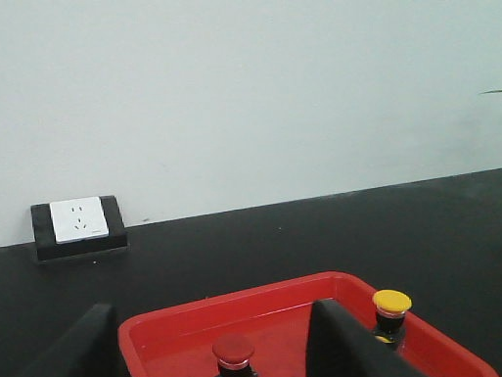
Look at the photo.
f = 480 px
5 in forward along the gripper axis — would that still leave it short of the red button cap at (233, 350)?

Yes.

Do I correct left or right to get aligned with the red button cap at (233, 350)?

Right.

